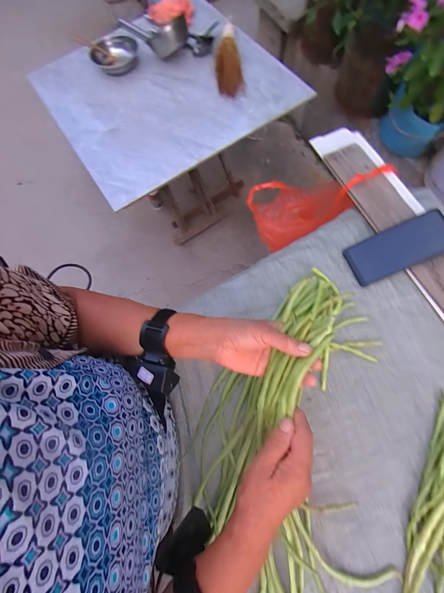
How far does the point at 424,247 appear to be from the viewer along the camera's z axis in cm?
47.0

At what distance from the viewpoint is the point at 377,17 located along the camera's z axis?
77.8cm

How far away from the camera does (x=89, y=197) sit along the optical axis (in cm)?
157.2

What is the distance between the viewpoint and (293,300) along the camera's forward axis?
0.471 m

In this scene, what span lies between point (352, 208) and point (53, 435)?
23.85 inches

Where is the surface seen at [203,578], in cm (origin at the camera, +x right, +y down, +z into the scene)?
(-1.8, 27.5, 27.0)

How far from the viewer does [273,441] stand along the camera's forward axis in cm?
31.8

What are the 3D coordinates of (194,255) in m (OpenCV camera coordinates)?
(-0.137, -0.201, 1.360)

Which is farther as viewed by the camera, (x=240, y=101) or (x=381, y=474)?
(x=240, y=101)

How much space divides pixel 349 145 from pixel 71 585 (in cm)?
74.0

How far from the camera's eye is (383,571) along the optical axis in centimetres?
37.7

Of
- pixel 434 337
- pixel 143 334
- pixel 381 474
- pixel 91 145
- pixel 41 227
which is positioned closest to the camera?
pixel 143 334

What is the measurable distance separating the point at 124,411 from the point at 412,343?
1.487ft

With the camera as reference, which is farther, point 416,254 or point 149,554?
point 416,254

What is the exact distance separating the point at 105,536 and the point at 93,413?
0.292 feet

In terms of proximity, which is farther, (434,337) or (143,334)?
(434,337)

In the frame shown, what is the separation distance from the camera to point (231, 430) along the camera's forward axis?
0.429 meters

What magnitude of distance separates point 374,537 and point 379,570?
35 mm

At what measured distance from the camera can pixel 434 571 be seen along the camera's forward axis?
366 millimetres

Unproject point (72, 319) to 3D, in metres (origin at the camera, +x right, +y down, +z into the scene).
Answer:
(-0.170, 0.026, 0.314)

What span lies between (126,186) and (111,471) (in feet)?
2.722

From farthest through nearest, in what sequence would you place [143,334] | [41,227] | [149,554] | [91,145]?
[41,227] > [91,145] > [143,334] > [149,554]

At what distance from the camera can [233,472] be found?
418 mm
